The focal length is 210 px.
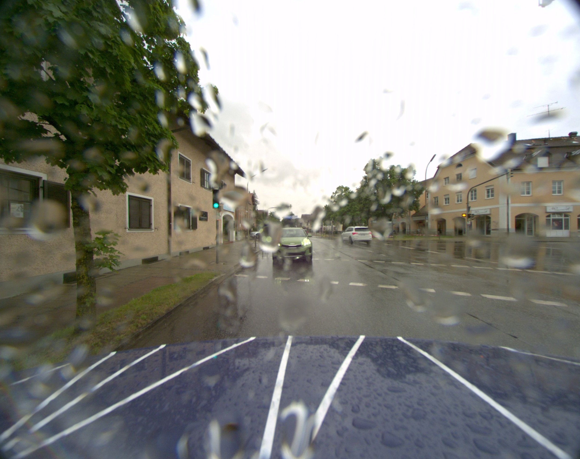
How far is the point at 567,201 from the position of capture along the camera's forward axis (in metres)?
24.0

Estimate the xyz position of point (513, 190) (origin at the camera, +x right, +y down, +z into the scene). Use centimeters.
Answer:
(2611, -454, 2476)

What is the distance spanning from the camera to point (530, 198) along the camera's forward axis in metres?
24.5

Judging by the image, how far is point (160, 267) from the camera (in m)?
8.39

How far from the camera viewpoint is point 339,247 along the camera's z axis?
656 inches

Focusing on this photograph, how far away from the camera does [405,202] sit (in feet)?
109

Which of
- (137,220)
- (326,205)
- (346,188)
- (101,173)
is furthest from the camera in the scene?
(326,205)

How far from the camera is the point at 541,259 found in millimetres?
24447

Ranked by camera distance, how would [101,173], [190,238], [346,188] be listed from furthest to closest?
[346,188]
[190,238]
[101,173]

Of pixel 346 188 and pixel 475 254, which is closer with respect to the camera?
pixel 475 254

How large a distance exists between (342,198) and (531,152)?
1438 inches

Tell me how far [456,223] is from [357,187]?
17.8 meters

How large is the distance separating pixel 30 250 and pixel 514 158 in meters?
41.0

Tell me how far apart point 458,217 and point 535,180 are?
33.9ft

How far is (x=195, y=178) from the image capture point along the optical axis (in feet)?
41.4

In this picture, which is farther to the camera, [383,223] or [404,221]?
[404,221]

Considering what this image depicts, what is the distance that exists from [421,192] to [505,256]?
549 inches

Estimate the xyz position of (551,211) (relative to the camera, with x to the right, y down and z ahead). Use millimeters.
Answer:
(29870, -1991, 24142)

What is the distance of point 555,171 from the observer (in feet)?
79.0

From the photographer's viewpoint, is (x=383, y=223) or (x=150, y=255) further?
(x=383, y=223)

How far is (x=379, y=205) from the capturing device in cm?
3410

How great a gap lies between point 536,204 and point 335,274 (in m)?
32.0

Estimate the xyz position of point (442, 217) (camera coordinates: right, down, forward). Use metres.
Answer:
(24.94, -1.90, 34.67)
